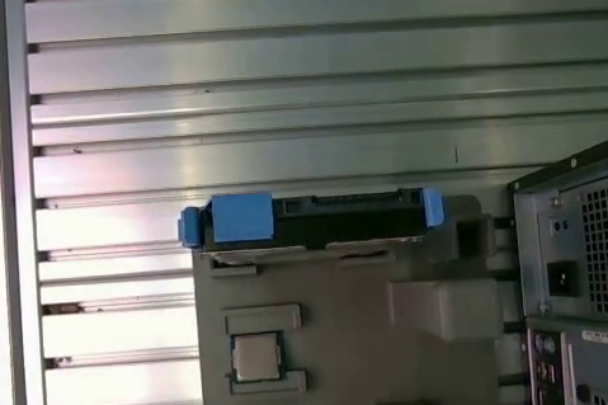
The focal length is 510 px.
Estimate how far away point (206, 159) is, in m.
0.381
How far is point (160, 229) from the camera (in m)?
0.378
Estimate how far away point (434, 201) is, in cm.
21.6
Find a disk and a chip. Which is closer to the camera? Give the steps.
Disk: at (312, 211), depth ~ 22.4 cm
Chip: at (255, 356), depth ~ 35.8 cm
Depths: 22.4 < 35.8
Closer: disk
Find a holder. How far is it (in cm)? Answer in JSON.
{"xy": [362, 333], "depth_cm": 37.0}
